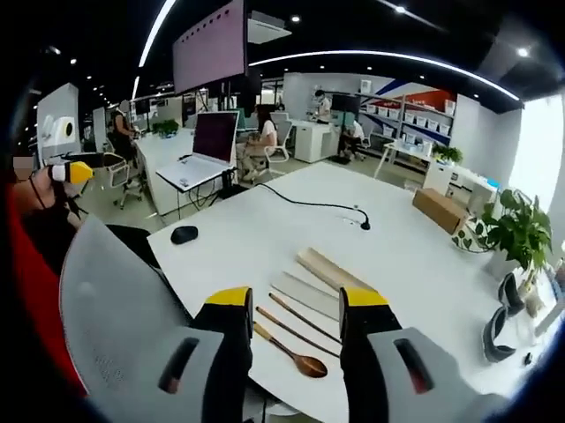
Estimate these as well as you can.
Is it the case that the wooden spoon at 291,354 is closer to the camera than the spot at 190,145? True or false? Answer: true
Quick check: how far is the spot at 190,145 from the open cutlery case at 305,293? Answer in m. Reply in plain English. Answer: About 2.287 metres apart.
distance from camera to the spot at 344,209? Answer in m. Reply in plain English. Answer: Depth: 0.767 metres.
Of the open cutlery case at 305,293 and the spot at 152,132, is the latter farther from the camera? True or false? Answer: true
